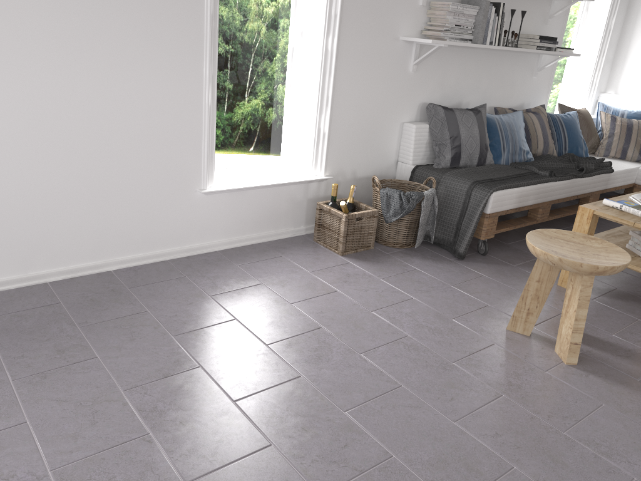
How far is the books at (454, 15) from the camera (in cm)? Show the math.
Opposite edges: (426, 13), (475, 15)
True span ≈ 32.4 cm
Span in pixels = √((475 - 426)² + (15 - 13)²) = 49 px
Focal length ≈ 560 px
Distance = focal length × true span / span in pixels = 560 × 32.4 / 49 = 370.3 cm
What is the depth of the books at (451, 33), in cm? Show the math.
Opposite edges: (424, 31), (472, 35)
True span ≈ 32.0 cm
Span in pixels = √((472 - 424)² + (35 - 31)²) = 48 px
Distance = focal length × true span / span in pixels = 560 × 32.0 / 48 = 373.3 cm
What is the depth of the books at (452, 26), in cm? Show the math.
Opposite edges: (425, 25), (473, 29)
True span ≈ 31.8 cm
Span in pixels = √((473 - 425)² + (29 - 25)²) = 48 px
Distance = focal length × true span / span in pixels = 560 × 31.8 / 48 = 371.0 cm
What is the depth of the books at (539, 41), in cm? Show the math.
Opposite edges: (518, 40), (557, 41)
True span ≈ 29.9 cm
Span in pixels = √((557 - 518)² + (41 - 40)²) = 39 px
Distance = focal length × true span / span in pixels = 560 × 29.9 / 39 = 429.3 cm
